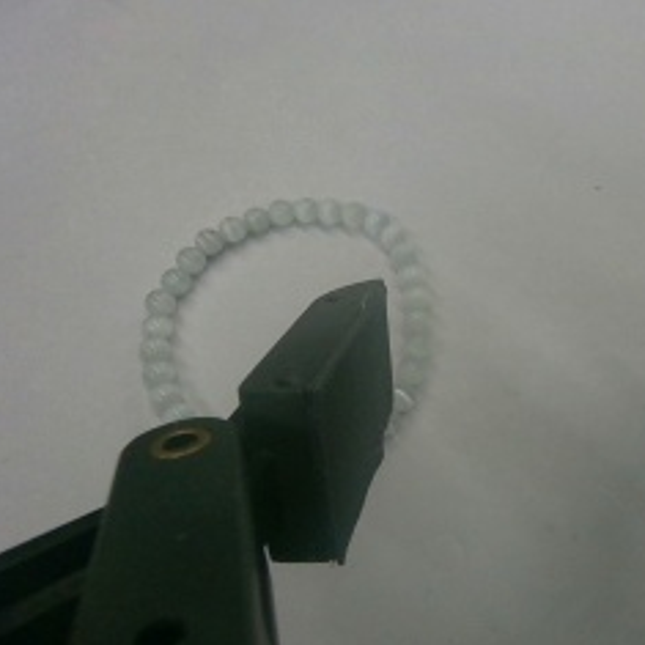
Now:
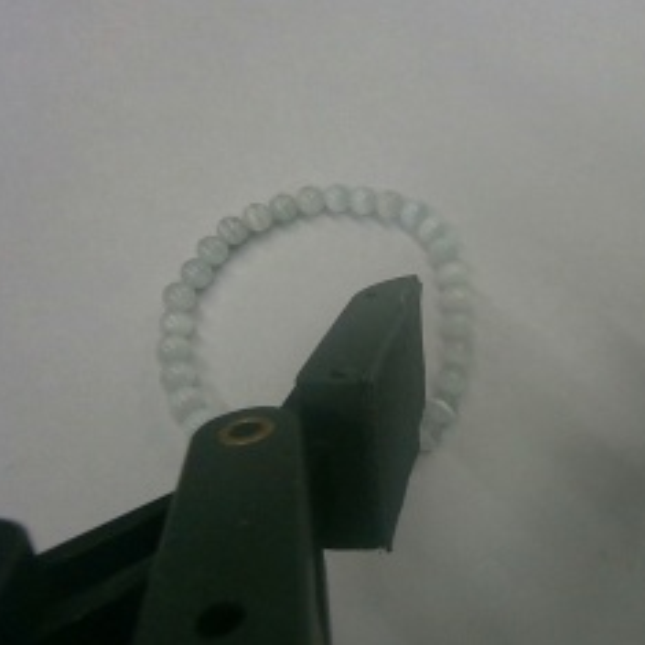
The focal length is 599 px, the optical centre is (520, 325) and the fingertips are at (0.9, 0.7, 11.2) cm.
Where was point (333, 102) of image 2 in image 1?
[303, 124]
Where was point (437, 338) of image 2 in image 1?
[399, 336]
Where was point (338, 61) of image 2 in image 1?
[309, 86]
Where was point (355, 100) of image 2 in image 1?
[324, 121]
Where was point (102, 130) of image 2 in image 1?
[90, 153]
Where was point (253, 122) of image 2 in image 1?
[229, 143]
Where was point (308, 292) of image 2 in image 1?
[280, 296]
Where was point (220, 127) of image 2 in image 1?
[199, 148]
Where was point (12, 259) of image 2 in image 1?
[6, 273]
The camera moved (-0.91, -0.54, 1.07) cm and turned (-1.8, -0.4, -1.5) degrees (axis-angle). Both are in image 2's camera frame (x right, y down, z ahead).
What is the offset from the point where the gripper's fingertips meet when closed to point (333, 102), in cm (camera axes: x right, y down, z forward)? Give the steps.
In image 1: (303, 124)
Lens distortion: small
With the camera's turn undone = (303, 124) rotated by (1.8, 0.4, 1.5) degrees = (311, 98)
Parallax in x = 311 - 333 = -22 px
Pixels from centre = 311 - 520 = -209 px
Depth = (focal length · move right - pixels from centre · move ahead) / parallax = (599 · (-0.91) - (-209) · 1.07) / (-22) = (-545.09 - (-223.63)) / (-22) = -321.46 / (-22) = 14.6 cm
Right of the camera = (x - centre x) · depth / focal length = (333 - 520) · 14.6 / 599 = -4.6 cm
Down from the camera = (y - centre y) · depth / focal length = (102 - 325) · 14.6 / 599 = -5.4 cm
From the fingertips = (right, down, depth) - fingertips = (-4.6, -5.4, 14.6) - (0.9, 0.7, 11.2) = (-5.5, -6.1, 3.4) cm
Between the fingers? no
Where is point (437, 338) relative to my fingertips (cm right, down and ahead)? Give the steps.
In image 1: (399, 336)
Lens distortion: small
With the camera's turn undone = (399, 336) rotated by (1.8, 0.4, 1.5) degrees = (403, 314)
Parallax in x = 403 - 437 = -34 px
Pixels from centre = 403 - 520 = -117 px
Depth = (focal length · move right - pixels from centre · move ahead) / parallax = (599 · (-0.91) - (-117) · 1.07) / (-34) = (-545.09 - (-125.19)) / (-34) = -419.9 / (-34) = 12.3 cm
Right of the camera = (x - centre x) · depth / focal length = (437 - 520) · 12.3 / 599 = -1.7 cm
Down from the camera = (y - centre y) · depth / focal length = (338 - 325) · 12.3 / 599 = 0.3 cm
From the fingertips = (right, down, depth) - fingertips = (-1.7, 0.3, 12.3) - (0.9, 0.7, 11.2) = (-2.6, -0.4, 1.1) cm
Between the fingers? maybe
